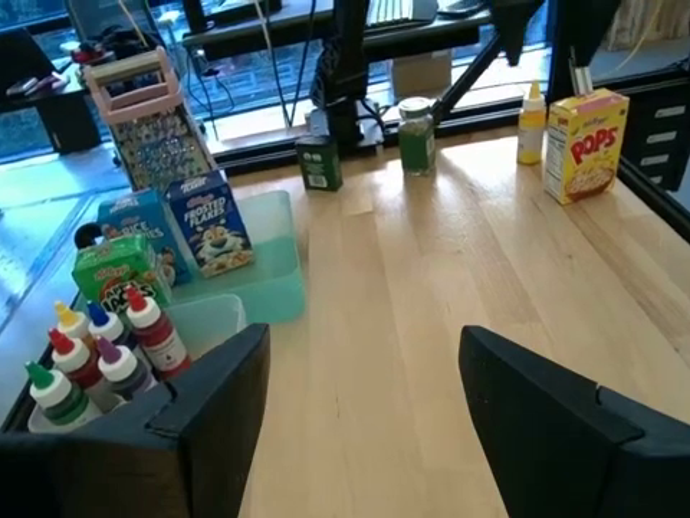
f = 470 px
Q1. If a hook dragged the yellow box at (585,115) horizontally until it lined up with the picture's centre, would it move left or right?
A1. left

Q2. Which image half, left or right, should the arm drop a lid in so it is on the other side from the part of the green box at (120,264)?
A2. right

